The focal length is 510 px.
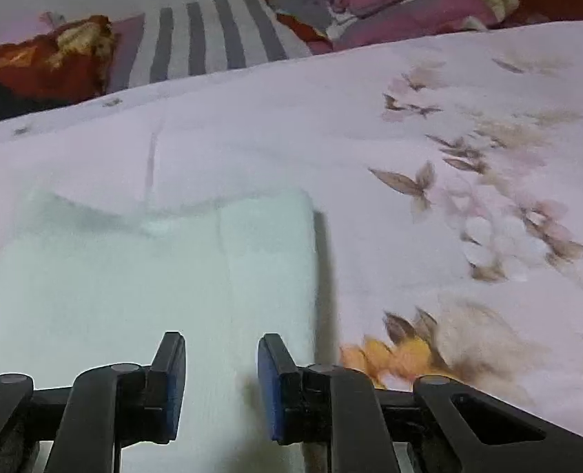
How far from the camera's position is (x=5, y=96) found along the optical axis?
3.431 ft

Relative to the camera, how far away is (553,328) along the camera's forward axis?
0.871ft

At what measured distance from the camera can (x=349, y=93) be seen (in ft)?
1.554

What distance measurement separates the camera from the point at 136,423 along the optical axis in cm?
9.3

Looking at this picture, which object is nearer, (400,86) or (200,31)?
(400,86)

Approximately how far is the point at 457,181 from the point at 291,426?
309mm

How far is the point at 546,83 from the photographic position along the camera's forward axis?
0.462m

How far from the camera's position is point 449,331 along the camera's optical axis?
0.276 metres

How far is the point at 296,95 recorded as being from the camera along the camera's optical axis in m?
0.478

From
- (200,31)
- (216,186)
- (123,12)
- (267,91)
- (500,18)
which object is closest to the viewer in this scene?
(216,186)

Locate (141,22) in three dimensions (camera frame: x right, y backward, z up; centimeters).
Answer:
(-51.4, -164.8, 76.2)

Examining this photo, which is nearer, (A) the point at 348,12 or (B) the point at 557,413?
(B) the point at 557,413

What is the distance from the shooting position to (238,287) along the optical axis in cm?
26.7

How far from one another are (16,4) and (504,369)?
202.7 cm

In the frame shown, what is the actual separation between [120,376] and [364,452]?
0.166ft

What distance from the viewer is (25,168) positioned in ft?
1.426

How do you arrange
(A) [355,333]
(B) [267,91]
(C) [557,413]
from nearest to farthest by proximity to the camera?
(C) [557,413]
(A) [355,333]
(B) [267,91]

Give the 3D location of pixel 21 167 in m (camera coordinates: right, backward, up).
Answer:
(-0.254, -0.435, 0.065)

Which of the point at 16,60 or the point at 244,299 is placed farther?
the point at 16,60

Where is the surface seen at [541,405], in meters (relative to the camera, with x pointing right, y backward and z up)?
(0.131, -0.231, -0.086)

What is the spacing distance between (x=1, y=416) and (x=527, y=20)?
1491 millimetres

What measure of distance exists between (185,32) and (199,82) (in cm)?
110.9

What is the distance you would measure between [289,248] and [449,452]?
0.215 metres
